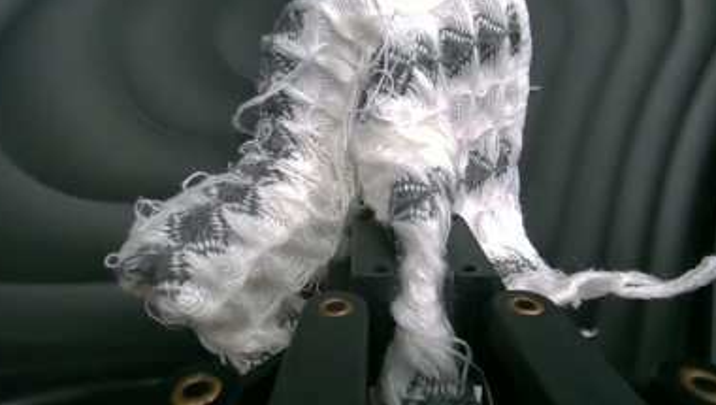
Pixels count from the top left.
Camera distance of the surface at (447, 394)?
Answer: About 7.2 centimeters
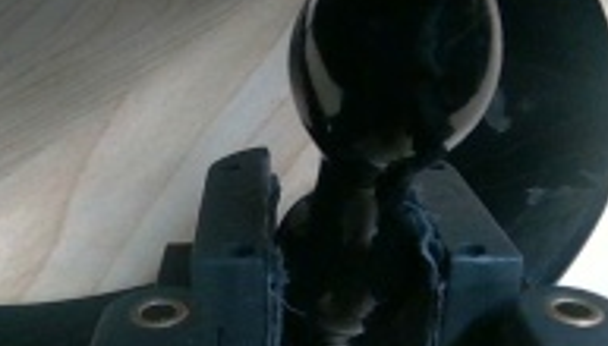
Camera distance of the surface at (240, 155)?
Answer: About 10.7 centimeters
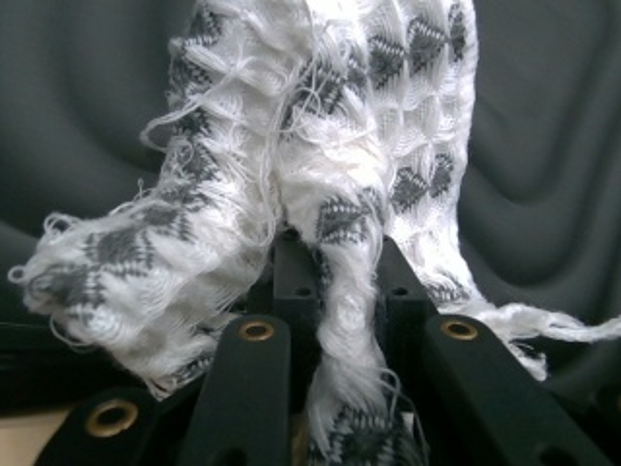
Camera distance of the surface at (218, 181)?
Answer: About 9.2 centimeters
